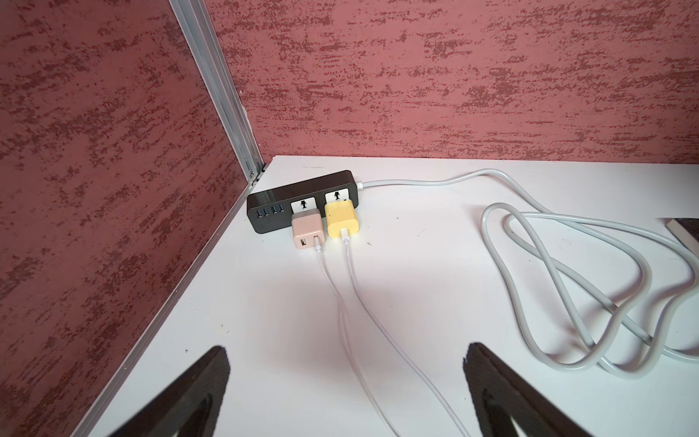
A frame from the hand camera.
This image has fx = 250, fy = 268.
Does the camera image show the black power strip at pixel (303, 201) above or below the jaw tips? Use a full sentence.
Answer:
The black power strip at pixel (303, 201) appears above the jaw tips in the camera image.
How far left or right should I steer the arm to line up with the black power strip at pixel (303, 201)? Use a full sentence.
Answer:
The side offset from the fingertips to the black power strip at pixel (303, 201) works out to 6.2cm left.
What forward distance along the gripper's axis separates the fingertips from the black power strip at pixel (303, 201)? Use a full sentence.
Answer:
Looking down the gripper's axis, the fingertips are behind the black power strip at pixel (303, 201) by 25.6cm.
